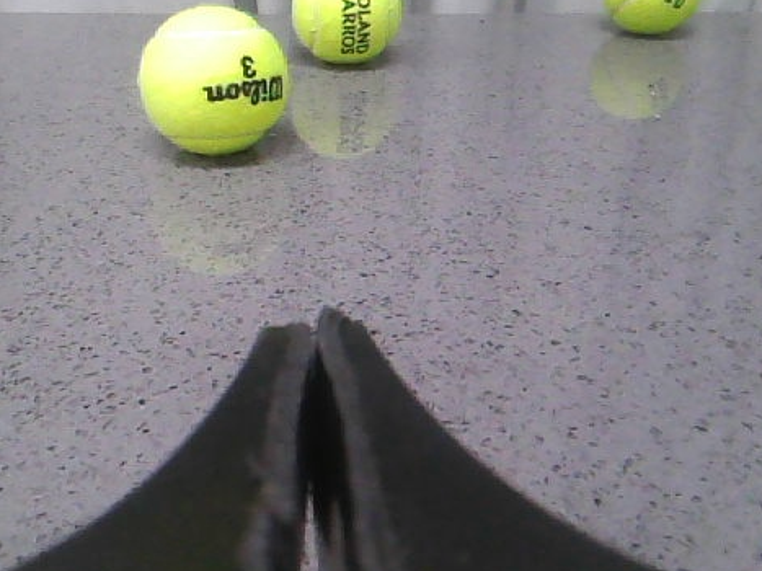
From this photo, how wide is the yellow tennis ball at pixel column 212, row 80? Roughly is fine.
Something like 7 cm.

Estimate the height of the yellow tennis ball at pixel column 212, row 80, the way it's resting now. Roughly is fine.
Its top is 6 cm up.

